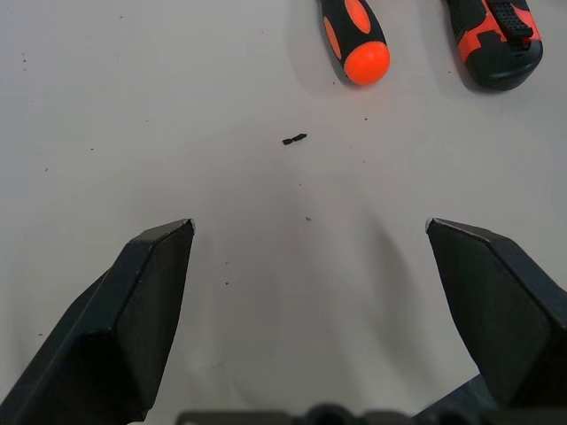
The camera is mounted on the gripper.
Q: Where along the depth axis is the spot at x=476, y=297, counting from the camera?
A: I'd say 78 millimeters.
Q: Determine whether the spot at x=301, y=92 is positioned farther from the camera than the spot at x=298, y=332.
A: Yes.
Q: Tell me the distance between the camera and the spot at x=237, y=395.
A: The depth is 119 millimeters.
